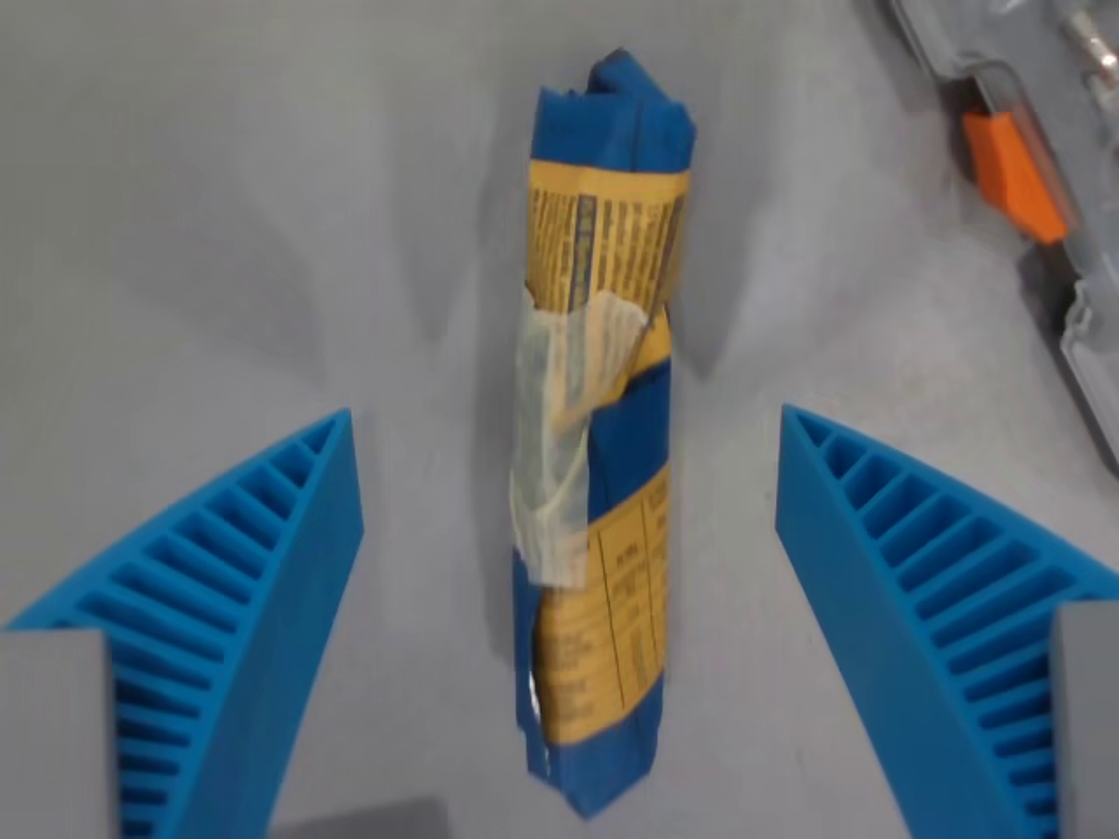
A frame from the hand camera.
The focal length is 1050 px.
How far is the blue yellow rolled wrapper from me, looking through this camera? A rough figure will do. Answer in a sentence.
The blue yellow rolled wrapper sits 7 inches from the camera.
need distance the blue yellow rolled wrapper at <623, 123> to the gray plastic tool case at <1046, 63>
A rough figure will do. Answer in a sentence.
The Euclidean distance from the blue yellow rolled wrapper at <623, 123> to the gray plastic tool case at <1046, 63> measures 3 inches.
